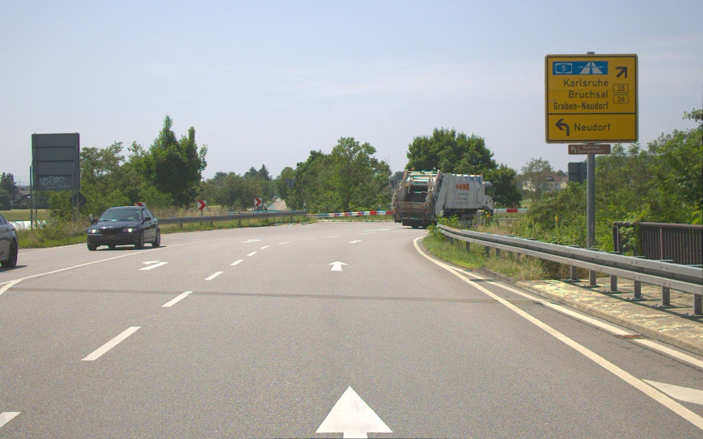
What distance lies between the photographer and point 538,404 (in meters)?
9.25

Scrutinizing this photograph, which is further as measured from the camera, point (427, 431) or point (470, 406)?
point (470, 406)

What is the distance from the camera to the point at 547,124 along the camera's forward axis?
80.0ft

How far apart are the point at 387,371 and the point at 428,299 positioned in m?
8.40

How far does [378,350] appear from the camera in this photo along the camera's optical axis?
12.5m

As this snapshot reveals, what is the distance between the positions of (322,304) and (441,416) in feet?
29.7

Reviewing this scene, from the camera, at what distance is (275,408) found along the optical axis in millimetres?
9043

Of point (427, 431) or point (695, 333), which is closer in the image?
point (427, 431)

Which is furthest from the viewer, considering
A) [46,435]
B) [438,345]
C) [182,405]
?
[438,345]

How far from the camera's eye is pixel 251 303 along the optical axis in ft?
59.1

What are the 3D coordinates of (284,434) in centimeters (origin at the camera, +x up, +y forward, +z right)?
(-138, 795, -41)

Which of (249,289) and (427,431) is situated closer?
(427,431)

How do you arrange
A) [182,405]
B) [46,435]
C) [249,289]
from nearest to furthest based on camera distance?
[46,435] → [182,405] → [249,289]

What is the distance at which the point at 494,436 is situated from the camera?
8064 millimetres

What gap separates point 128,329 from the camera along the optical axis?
14284 millimetres

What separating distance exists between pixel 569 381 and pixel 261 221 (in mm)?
63091

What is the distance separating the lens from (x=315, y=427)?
8.31 meters

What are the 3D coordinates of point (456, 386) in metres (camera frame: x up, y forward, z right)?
(-1.38, 10.11, 0.86)

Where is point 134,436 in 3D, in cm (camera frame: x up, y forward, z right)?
(-139, 788, -135)

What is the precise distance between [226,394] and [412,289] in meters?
11.8

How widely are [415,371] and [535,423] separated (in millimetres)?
2478

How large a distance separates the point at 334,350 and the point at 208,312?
4338 mm

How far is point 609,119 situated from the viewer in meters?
24.3
